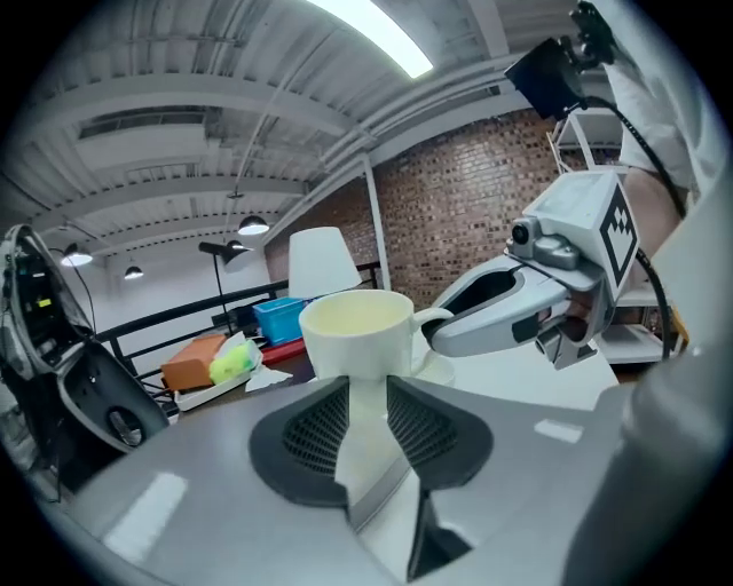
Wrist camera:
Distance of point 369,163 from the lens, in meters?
2.095 m.
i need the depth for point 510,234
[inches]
54.0 in.
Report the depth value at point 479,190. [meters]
1.447 m.
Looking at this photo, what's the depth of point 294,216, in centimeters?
378.6 cm.
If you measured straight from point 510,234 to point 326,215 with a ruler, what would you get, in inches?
113.6 in.
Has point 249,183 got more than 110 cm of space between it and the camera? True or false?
True.
